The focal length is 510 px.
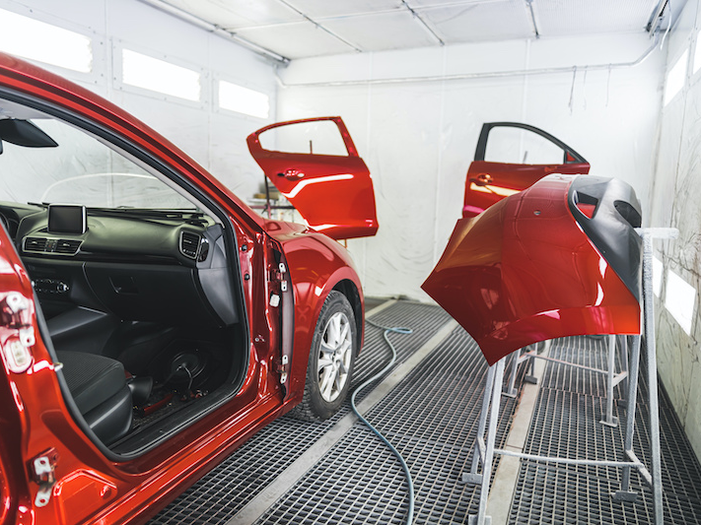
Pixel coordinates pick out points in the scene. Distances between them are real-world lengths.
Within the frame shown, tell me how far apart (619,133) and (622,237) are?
416 centimetres

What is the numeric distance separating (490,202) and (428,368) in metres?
1.55

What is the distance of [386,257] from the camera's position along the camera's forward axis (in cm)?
623

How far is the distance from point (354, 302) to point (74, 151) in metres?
2.52

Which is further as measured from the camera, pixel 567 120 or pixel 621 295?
pixel 567 120

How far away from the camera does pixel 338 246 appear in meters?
2.81

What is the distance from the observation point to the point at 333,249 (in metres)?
2.70

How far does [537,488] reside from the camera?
7.12ft

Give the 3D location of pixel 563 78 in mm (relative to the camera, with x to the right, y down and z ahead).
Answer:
(2183, -1891, 5295)

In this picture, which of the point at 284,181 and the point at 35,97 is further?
the point at 284,181

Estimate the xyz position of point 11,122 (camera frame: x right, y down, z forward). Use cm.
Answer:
(-109, -45, 163)

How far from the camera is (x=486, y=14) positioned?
461 cm

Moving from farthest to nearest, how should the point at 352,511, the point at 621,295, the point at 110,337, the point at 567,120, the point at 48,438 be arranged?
1. the point at 567,120
2. the point at 110,337
3. the point at 352,511
4. the point at 621,295
5. the point at 48,438

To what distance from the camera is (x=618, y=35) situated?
16.5 ft

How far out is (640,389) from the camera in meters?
3.33

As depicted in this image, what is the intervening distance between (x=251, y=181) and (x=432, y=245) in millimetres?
2258

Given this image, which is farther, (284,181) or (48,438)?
(284,181)

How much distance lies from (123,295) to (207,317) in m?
0.40

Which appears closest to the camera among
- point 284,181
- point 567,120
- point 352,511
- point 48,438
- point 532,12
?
point 48,438

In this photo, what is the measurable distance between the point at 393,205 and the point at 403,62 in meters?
1.64

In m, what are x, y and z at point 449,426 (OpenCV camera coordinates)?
(0.52, 0.87, 2.73)

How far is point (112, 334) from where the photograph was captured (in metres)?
2.42

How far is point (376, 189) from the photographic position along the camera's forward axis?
243 inches
